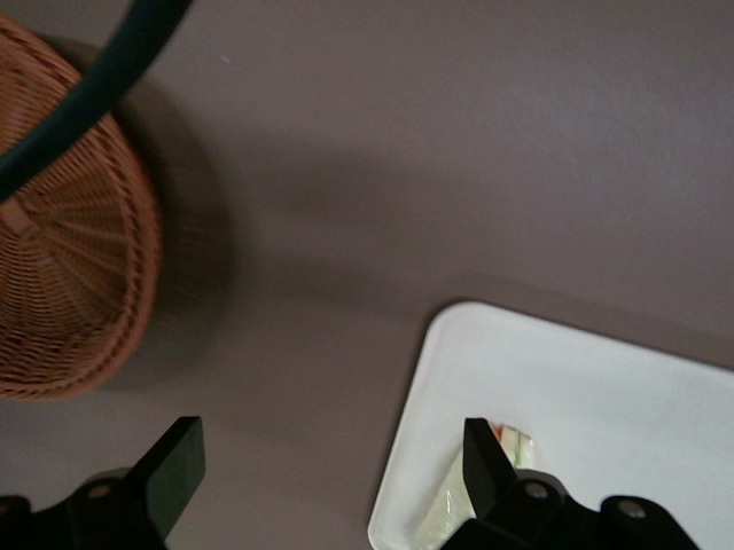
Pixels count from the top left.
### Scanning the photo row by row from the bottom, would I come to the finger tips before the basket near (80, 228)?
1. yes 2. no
1. yes

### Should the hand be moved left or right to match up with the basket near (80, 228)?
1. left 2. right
1. left

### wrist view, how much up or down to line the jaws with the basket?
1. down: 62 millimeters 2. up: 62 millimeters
2. up: 62 millimeters

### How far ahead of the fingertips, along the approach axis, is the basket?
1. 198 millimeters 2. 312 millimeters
1. 198 millimeters

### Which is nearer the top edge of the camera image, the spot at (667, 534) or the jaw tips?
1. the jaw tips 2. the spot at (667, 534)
1. the jaw tips

